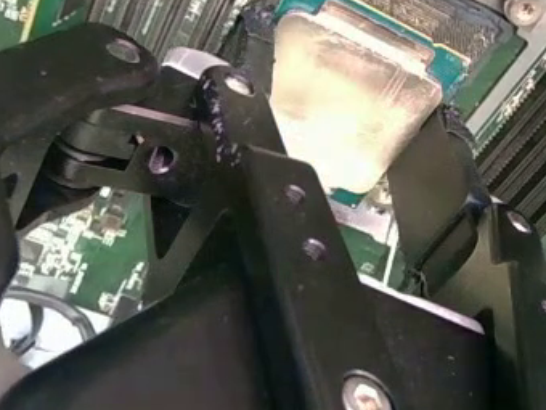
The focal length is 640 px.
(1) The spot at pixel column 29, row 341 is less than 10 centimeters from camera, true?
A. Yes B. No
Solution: B
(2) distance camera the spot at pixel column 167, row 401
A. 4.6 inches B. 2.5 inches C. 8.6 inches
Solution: B
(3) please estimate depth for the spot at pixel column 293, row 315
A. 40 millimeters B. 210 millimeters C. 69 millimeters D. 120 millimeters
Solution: C
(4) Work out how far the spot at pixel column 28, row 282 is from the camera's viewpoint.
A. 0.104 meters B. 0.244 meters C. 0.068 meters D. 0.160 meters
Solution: B
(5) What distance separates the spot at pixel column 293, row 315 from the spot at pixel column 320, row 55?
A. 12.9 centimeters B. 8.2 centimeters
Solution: B
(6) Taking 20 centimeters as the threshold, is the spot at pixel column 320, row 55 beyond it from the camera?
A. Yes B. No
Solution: B
